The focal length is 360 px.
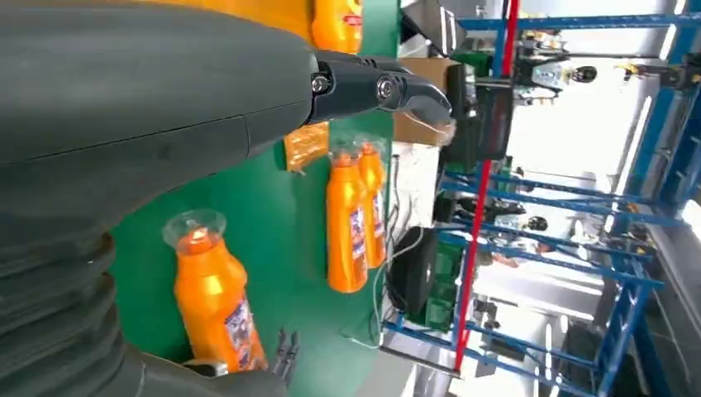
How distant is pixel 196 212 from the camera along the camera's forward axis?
39.9 centimetres

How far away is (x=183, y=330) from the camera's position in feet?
1.374

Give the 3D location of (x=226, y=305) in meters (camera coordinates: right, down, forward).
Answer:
(-0.141, 0.114, 0.384)

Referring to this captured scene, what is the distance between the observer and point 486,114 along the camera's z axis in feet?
6.014

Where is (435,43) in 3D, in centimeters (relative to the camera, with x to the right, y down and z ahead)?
(19.6, -39.1, 87.7)

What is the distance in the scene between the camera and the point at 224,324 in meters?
0.386

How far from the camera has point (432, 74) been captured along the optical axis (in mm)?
842

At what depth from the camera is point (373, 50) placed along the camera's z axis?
2.431ft

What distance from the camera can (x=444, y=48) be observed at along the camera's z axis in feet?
2.984

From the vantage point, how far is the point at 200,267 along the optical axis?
369mm

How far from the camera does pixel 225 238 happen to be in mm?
459
